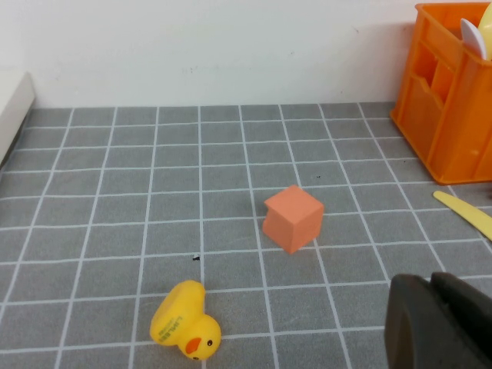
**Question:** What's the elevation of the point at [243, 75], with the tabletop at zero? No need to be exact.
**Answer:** roughly 40 millimetres

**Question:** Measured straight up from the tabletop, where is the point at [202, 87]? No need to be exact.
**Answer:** roughly 26 millimetres

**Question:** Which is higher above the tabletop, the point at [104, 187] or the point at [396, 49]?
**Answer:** the point at [396, 49]

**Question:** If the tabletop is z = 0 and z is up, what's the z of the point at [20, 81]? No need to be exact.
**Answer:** roughly 49 millimetres

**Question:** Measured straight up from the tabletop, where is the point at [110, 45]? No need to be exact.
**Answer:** roughly 80 millimetres

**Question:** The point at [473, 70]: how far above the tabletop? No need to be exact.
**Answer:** roughly 125 millimetres

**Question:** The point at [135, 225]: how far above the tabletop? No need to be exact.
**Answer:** roughly 0 millimetres

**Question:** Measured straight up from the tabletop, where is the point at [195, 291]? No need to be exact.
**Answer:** roughly 38 millimetres

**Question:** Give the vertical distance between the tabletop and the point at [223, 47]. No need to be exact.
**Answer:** roughly 77 millimetres

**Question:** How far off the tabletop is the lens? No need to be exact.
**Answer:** roughly 298 millimetres

